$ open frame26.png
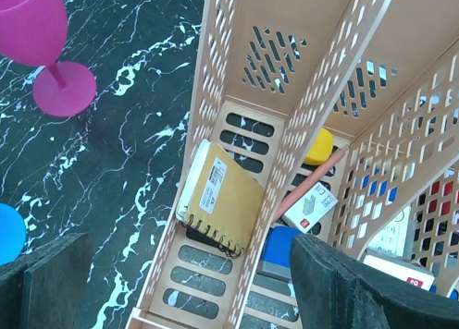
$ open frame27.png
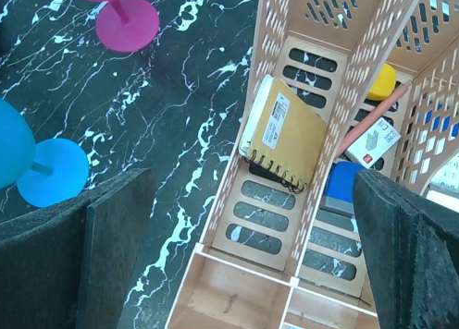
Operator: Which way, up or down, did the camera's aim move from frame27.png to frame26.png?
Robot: up
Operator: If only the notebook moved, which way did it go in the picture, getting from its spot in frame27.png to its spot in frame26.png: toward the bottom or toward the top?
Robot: toward the bottom
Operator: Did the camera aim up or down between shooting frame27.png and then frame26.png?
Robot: up
